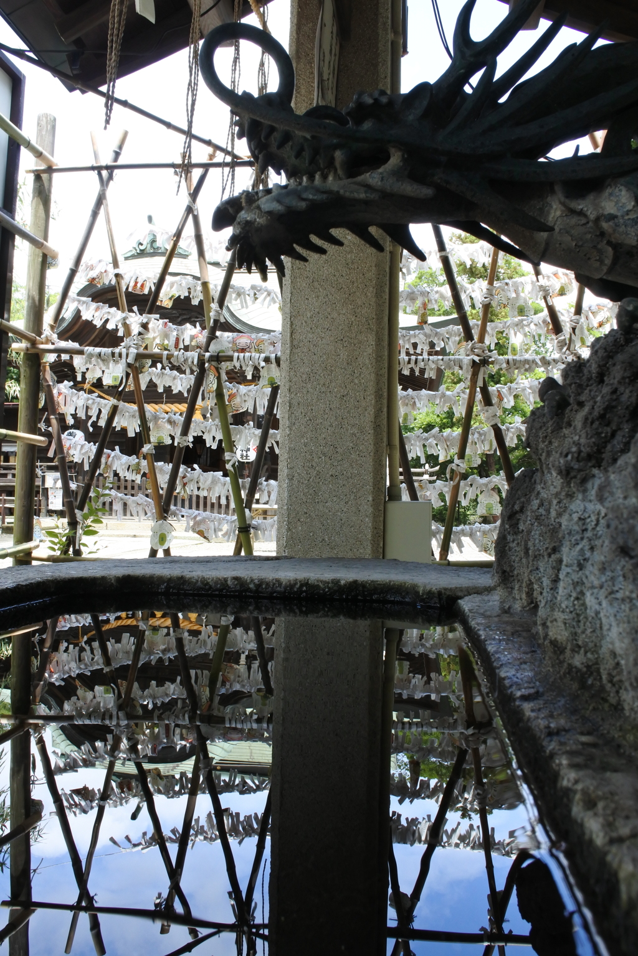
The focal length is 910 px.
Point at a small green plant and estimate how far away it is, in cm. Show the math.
Position in the image: (87, 525)
Edges: (53, 552), (109, 486)
Apparent size = √((109 − 53)² + (552 − 486)²) = 87 px
Physical size ≈ 40.0 cm
Distance from the camera = focal length × physical size ÷ apparent size = 910 × 40.0 ÷ 87 = 418.4 cm
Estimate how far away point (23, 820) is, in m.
1.376
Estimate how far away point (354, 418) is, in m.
3.437
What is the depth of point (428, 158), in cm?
186.6
